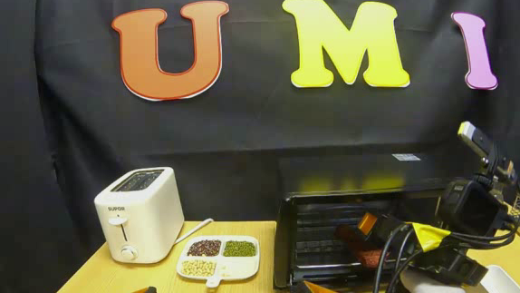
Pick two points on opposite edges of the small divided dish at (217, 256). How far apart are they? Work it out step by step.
Real span ≈ 14.6 cm
Edges: (177, 262), (258, 260)
Span in pixels = √((258 - 177)² + (262 - 260)²) = 81 px
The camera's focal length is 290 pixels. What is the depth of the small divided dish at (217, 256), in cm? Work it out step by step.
Distance from the camera = focal length · real span / span in pixels = 290 · 14.6 / 81 = 52.3 cm
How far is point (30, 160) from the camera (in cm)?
59.4
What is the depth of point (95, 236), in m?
0.79
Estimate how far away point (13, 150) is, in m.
0.55
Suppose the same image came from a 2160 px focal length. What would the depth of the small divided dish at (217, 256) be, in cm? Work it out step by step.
Distance from the camera = focal length · real span / span in pixels = 2160 · 14.6 / 81 = 389.3 cm
